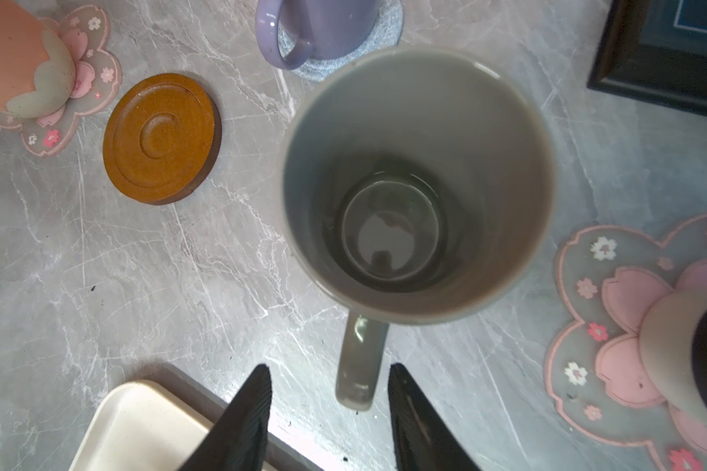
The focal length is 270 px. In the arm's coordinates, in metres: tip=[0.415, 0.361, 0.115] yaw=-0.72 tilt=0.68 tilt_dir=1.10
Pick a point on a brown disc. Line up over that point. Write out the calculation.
Brown disc: pixel (160, 138)
Going straight down, the gripper lands at: (352, 327)
Error right in the image ≈ -0.165 m
Error up in the image ≈ 0.145 m
Image right, in the arm's axes = (cos(yaw), sin(yaw)) = (cos(-0.72), sin(-0.72)) = (0.752, -0.659)
Image up, in the arm's axes = (-sin(yaw), cos(yaw)) = (0.659, 0.752)
Move = error right * image right + error up * image up = -0.165 * (0.752, -0.659) + 0.145 * (0.659, 0.752) = (-0.029, 0.218) m
New position = tip + move = (0.415, 0.361) + (-0.029, 0.218) = (0.386, 0.579) m
Length of the move = sqrt((-0.029)^2 + 0.218^2) = 0.220 m
Lined up before the move (within 0.02 m)? 0.220 >= 0.02, so no
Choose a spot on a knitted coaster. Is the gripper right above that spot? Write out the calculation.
Knitted coaster: pixel (386, 19)
Going straight down, the gripper lands at: (352, 327)
Error right in the image ≈ 0.033 m
Error up in the image ≈ 0.223 m
Image right, in the arm's axes = (cos(yaw), sin(yaw)) = (cos(-0.72), sin(-0.72)) = (0.752, -0.659)
Image up, in the arm's axes = (-sin(yaw), cos(yaw)) = (0.659, 0.752)
Move = error right * image right + error up * image up = 0.033 * (0.752, -0.659) + 0.223 * (0.659, 0.752) = (0.172, 0.146) m
New position = tip + move = (0.415, 0.361) + (0.172, 0.146) = (0.587, 0.507) m
Length of the move = sqrt(0.172^2 + 0.146^2) = 0.226 m
Lined up (within 0.02 m)? 0.226 >= 0.02, so no
